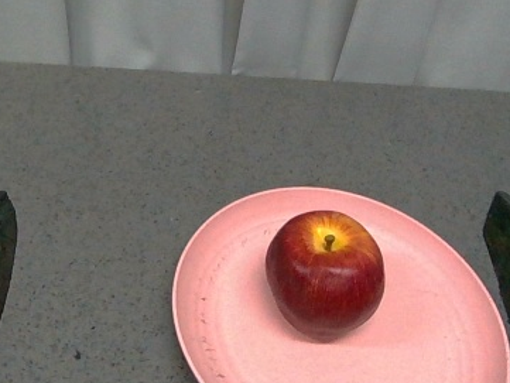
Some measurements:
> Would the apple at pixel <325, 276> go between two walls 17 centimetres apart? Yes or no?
Yes
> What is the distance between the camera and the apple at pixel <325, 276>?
The apple at pixel <325, 276> sits about 35.2 centimetres away.
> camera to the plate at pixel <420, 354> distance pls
38.2 centimetres from the camera.
